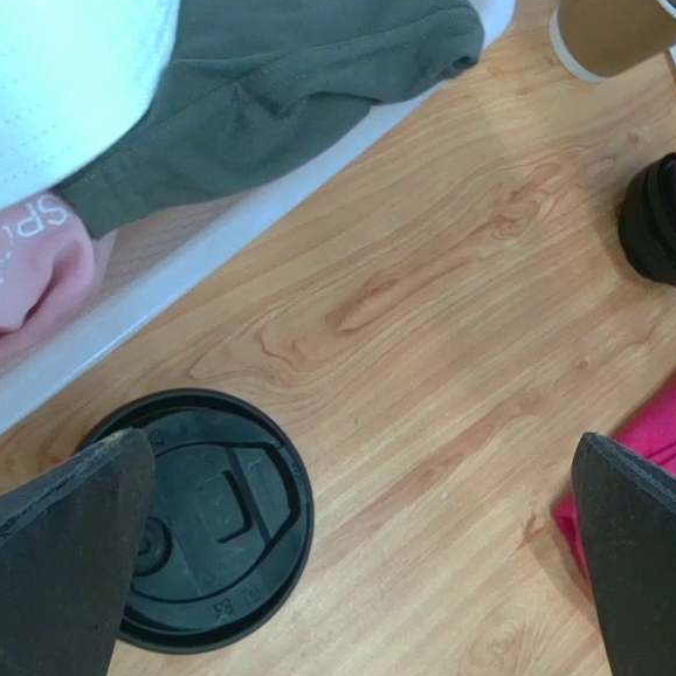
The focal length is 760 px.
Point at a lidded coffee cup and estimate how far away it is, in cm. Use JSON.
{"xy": [204, 518], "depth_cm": 25.2}
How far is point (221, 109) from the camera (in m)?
0.253
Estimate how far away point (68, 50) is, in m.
0.219
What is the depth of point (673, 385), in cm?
51.1
